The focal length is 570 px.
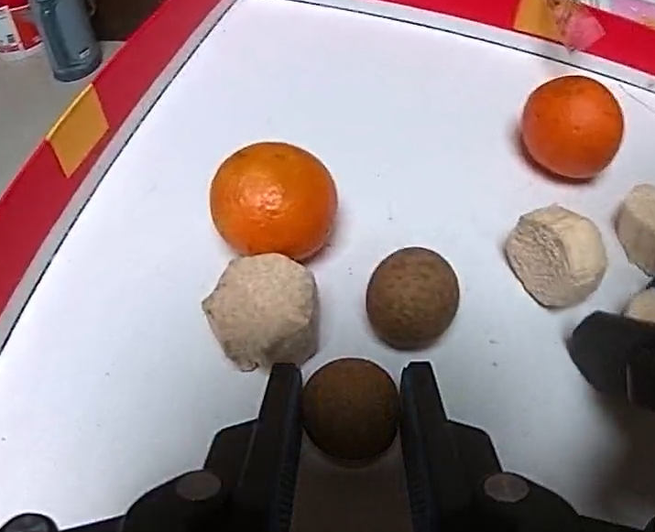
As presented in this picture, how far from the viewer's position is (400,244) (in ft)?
0.495

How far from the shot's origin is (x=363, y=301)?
14.1 cm

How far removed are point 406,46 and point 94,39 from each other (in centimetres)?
145.2

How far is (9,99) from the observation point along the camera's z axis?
136.0 cm

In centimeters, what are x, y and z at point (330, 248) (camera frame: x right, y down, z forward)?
(0.1, -0.5, 14.9)

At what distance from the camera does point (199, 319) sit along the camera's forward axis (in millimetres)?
137

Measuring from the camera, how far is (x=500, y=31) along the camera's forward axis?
0.680 ft

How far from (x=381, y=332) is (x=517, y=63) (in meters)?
0.139

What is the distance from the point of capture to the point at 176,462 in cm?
11.7

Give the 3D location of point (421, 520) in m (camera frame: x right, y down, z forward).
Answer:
(0.014, 0.040, 0.080)

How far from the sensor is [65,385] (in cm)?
12.6

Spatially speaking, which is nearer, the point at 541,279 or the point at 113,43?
the point at 541,279

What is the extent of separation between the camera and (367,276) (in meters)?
0.145

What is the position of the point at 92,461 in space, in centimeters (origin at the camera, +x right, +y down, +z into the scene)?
(-5.4, 4.5, 11.6)

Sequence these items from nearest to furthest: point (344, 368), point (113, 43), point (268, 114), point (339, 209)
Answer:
point (344, 368)
point (339, 209)
point (268, 114)
point (113, 43)

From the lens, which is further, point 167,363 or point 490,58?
point 490,58

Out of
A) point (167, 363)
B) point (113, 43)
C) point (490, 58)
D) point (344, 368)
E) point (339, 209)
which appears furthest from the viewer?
point (113, 43)

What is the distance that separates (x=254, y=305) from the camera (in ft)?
0.386

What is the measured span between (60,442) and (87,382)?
1.7cm

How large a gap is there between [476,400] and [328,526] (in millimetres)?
45

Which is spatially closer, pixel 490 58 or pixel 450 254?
pixel 450 254

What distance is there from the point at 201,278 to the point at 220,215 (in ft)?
0.073

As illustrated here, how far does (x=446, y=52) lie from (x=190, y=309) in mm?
141
